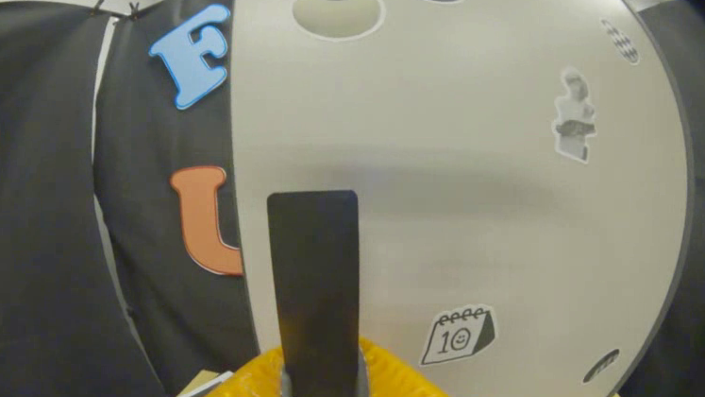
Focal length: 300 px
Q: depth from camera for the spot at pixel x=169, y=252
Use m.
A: 0.717 metres, roughly.
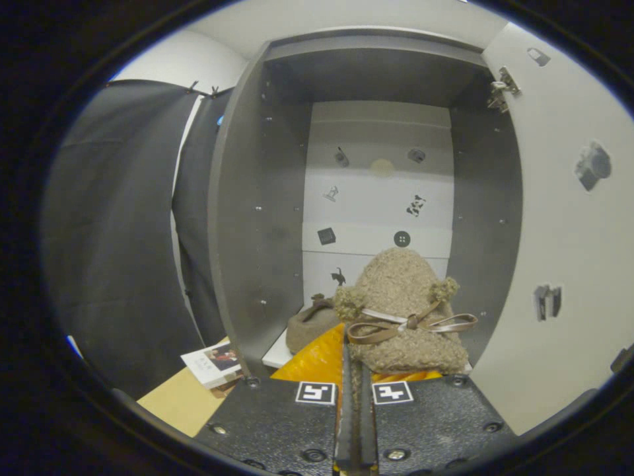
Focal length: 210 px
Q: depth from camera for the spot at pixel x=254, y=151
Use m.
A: 0.272 metres, roughly.
